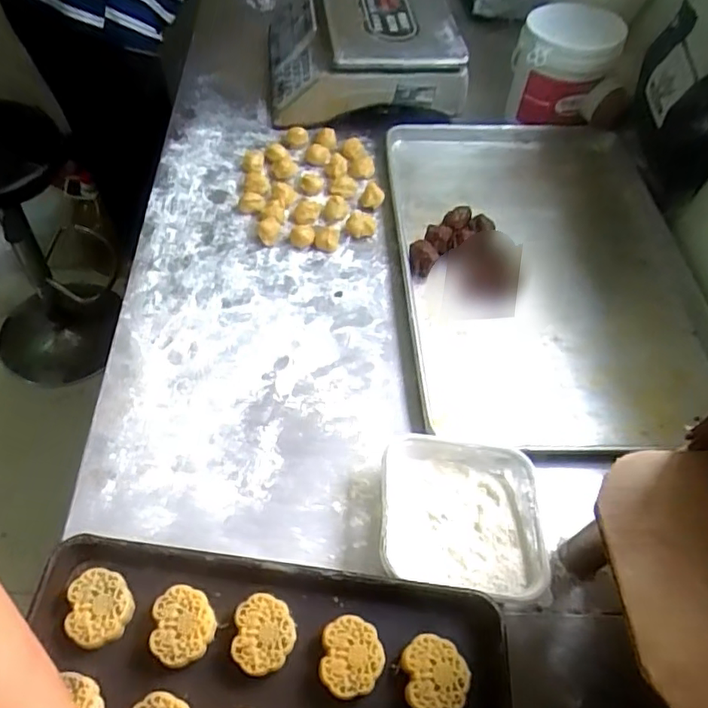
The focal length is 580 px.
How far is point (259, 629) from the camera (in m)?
0.487
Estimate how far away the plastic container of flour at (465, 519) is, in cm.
60.1
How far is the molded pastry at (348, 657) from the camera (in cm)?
49.3
